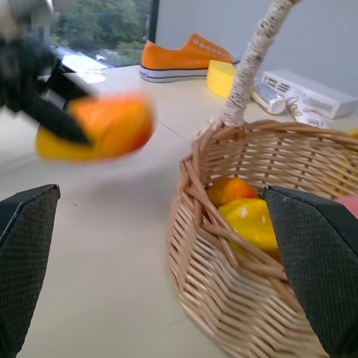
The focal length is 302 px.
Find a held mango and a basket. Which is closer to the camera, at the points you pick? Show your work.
Held mango: at (99, 127), depth ≈ 23.1 cm
Basket: at (258, 253), depth ≈ 15.6 cm
Comparison: 15.6 < 23.1
Closer: basket
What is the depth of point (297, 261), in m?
0.081
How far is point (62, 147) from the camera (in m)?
0.243
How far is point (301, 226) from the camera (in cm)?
7.9
